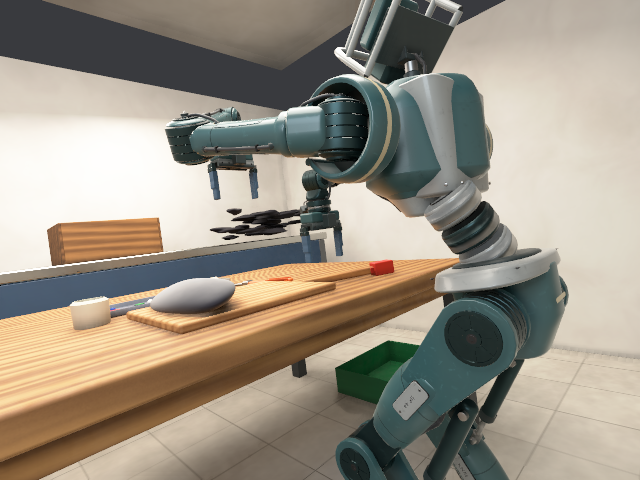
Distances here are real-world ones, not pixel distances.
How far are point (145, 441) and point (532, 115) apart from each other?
2806 mm

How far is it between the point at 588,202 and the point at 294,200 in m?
2.558

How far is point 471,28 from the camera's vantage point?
2389 millimetres

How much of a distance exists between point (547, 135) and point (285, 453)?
2.244 m

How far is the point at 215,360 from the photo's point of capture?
2.199ft

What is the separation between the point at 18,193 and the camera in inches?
92.27

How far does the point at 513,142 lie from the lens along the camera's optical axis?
2.281m

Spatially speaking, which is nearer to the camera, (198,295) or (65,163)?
(198,295)

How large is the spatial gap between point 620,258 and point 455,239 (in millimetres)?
1946

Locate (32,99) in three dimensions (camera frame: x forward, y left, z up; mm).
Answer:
(2430, 1957, 956)

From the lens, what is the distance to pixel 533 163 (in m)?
2.214

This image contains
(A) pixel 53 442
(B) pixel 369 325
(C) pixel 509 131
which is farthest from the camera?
(C) pixel 509 131

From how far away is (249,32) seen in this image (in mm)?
3274

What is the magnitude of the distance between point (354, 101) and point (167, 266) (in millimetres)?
1905

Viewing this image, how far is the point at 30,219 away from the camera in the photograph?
93.60 inches

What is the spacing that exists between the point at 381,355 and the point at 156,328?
171.2cm

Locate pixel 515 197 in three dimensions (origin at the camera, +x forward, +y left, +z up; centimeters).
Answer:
(230.6, -126.3, 27.5)

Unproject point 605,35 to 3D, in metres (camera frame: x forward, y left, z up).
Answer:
(1.914, -1.531, 1.097)

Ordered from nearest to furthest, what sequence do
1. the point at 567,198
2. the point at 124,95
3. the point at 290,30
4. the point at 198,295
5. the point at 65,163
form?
1. the point at 198,295
2. the point at 567,198
3. the point at 65,163
4. the point at 124,95
5. the point at 290,30

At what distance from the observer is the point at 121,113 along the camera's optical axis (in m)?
2.815

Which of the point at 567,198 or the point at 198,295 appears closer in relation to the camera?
the point at 198,295

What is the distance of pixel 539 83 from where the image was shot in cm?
214.9
